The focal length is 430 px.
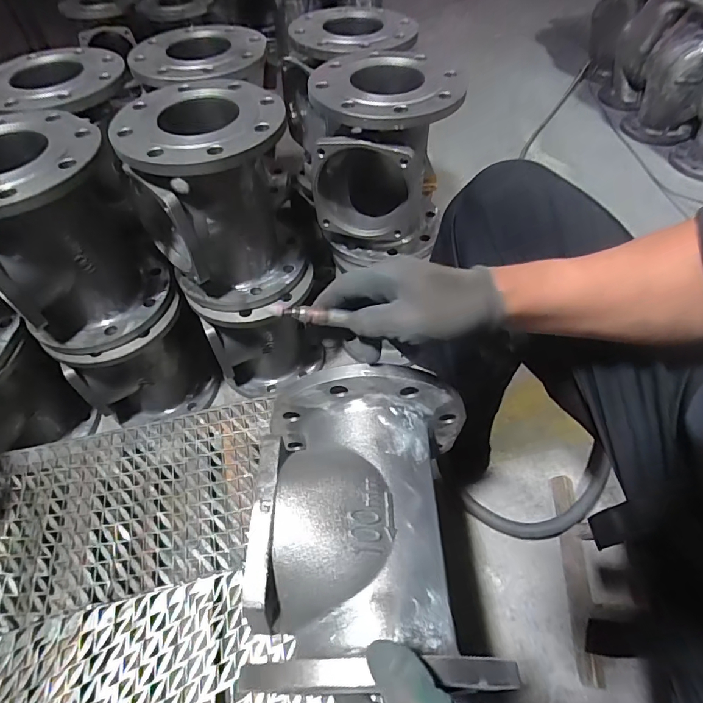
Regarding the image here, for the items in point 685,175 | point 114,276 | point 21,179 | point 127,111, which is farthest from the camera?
point 685,175

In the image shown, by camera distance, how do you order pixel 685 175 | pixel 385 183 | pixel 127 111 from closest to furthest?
pixel 127 111 → pixel 385 183 → pixel 685 175

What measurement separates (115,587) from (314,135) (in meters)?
0.82

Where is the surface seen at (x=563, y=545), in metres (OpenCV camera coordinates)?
(0.339, 0.311, 0.693)

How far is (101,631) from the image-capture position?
47.1cm

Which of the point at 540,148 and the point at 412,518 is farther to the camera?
the point at 540,148

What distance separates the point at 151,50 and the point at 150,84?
9.6 cm

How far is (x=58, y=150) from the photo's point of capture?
1.651ft

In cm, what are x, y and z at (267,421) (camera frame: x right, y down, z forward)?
(-12.2, 10.1, 62.7)

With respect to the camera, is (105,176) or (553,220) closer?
(553,220)

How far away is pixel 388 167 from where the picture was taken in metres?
0.72

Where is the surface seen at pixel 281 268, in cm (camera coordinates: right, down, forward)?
(-11.5, -13.6, 71.3)

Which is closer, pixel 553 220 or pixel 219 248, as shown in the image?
pixel 553 220

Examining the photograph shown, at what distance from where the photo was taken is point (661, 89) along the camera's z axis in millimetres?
1294

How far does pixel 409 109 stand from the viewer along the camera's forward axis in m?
0.54

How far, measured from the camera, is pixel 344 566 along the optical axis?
331mm

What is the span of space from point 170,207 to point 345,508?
1.348 ft

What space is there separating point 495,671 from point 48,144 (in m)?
0.68

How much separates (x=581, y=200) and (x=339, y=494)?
399mm

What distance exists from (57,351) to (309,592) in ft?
1.75

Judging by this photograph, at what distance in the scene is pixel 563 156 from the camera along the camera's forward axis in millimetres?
1447

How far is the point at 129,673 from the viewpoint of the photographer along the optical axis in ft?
1.48

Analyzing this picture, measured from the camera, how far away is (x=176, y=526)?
542mm
